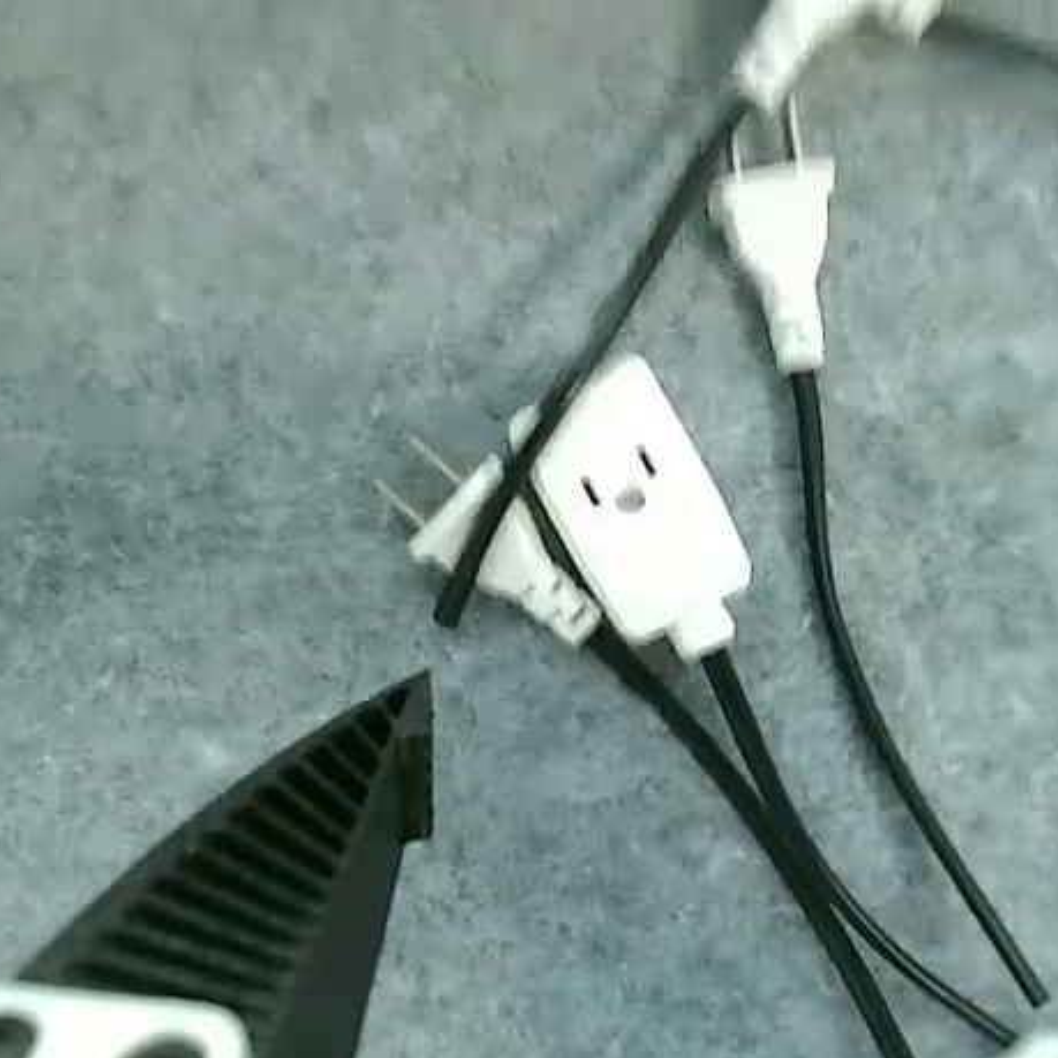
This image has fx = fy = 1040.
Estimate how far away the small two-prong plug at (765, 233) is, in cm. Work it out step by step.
Real size ≈ 2.0 cm
Opposite edges: (723, 231), (826, 237)
Size in pixels = √((826 − 723)² + (237 − 231)²) = 103 px
Depth = focal length × real size ÷ size in pixels = 1040 × 2.0 ÷ 103 = 20.2 cm
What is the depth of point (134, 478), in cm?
22.1
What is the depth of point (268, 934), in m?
0.09
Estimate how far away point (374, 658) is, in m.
0.21
